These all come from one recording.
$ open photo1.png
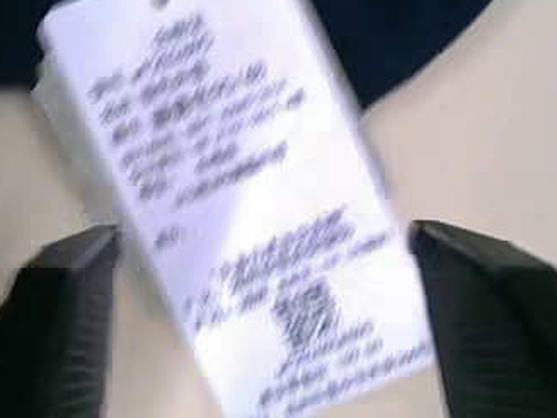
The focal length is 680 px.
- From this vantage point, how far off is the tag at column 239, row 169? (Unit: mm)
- 124 mm
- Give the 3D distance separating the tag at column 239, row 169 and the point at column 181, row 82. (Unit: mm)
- 19 mm
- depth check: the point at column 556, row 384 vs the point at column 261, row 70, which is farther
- The point at column 261, row 70
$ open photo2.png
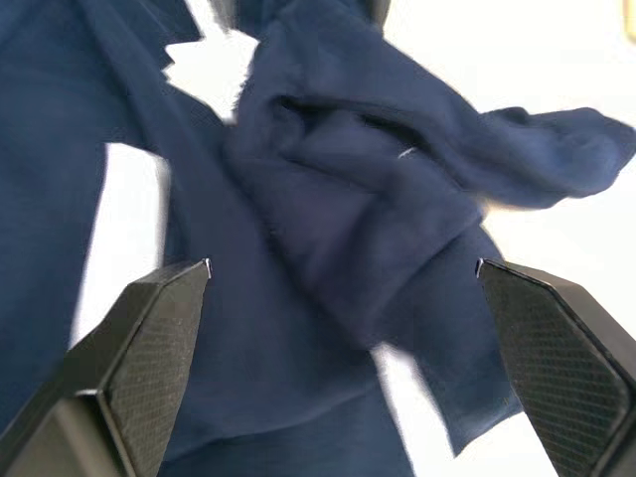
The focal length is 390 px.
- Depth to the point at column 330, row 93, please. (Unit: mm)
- 165 mm
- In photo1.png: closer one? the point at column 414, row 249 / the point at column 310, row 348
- The point at column 414, row 249
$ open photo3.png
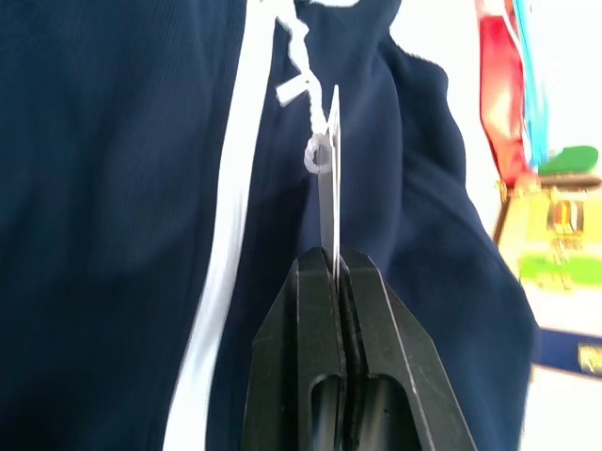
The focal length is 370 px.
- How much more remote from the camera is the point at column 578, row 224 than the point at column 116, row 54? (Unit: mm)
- 346 mm
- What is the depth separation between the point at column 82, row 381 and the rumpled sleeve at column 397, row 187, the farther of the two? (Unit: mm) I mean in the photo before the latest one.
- 90 mm
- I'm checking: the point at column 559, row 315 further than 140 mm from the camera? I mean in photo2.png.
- No
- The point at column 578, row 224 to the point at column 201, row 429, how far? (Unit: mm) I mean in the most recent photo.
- 496 mm
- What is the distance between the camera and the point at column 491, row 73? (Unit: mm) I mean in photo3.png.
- 446 mm
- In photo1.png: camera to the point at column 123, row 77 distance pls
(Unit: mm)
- 117 mm
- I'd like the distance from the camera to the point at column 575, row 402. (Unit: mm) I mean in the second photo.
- 66 mm
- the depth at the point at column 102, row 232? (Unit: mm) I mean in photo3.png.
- 89 mm
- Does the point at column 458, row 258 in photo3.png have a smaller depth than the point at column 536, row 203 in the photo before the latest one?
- Yes
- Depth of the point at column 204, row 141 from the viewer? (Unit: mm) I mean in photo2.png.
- 171 mm
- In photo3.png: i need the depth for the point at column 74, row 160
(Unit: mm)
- 87 mm
